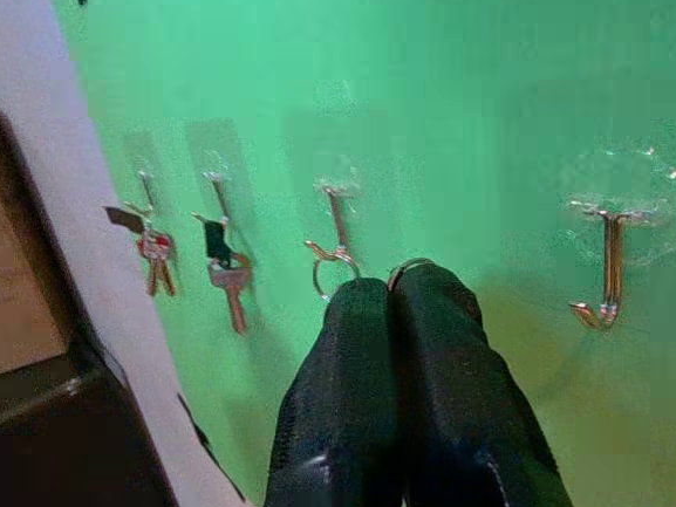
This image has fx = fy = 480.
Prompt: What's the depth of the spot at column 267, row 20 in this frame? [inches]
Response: 6.2

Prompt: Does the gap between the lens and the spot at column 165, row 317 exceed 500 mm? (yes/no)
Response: No

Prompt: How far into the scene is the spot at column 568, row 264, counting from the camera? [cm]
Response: 10.4

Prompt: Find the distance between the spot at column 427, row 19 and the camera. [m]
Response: 0.110

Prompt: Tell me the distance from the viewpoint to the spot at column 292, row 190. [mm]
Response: 180

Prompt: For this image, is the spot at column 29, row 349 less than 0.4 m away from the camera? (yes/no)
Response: No

